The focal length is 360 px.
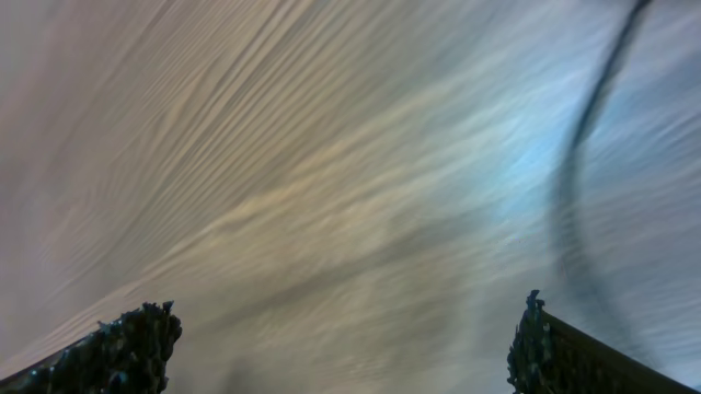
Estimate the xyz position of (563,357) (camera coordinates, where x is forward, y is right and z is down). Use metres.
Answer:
(0.075, 0.046, 0.035)

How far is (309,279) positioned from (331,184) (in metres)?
0.07

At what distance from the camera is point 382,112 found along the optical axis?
0.21 metres

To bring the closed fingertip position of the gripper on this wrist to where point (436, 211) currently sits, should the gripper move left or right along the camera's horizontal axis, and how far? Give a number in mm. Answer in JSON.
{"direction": "right", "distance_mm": 50}

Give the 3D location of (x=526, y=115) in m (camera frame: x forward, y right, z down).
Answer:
(0.173, 0.088, -0.039)

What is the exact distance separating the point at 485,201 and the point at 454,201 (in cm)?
1.6

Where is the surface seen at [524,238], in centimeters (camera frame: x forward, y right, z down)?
(17.4, 8.7, 2.1)

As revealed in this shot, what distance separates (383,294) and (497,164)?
0.323ft

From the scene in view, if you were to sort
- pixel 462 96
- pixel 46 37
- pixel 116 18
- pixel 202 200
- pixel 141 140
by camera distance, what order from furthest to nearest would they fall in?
pixel 46 37 → pixel 116 18 → pixel 141 140 → pixel 202 200 → pixel 462 96

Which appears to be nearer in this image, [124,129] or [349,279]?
[349,279]

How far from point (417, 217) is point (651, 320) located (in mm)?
111

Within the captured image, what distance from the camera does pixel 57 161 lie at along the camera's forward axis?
45.2 cm

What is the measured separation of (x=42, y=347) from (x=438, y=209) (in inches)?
22.62

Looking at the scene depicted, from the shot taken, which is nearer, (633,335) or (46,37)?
(633,335)

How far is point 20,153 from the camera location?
516 millimetres

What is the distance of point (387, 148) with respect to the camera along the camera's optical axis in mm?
211

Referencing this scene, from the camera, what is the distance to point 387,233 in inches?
8.33

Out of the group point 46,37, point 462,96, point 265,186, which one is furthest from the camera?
point 46,37

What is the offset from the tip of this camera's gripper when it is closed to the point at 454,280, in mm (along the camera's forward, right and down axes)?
(97, 58, 11)

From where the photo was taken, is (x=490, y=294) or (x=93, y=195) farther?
(x=93, y=195)

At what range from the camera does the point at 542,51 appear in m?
0.17

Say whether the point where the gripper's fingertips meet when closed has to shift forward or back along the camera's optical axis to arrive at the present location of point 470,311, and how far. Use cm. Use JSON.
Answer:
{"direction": "forward", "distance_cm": 9.2}

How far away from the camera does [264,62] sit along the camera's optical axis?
262 millimetres

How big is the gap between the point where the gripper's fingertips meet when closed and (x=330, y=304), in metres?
0.14

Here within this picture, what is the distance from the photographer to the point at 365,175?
21.9cm

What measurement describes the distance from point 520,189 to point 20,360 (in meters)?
0.70

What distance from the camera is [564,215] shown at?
165mm
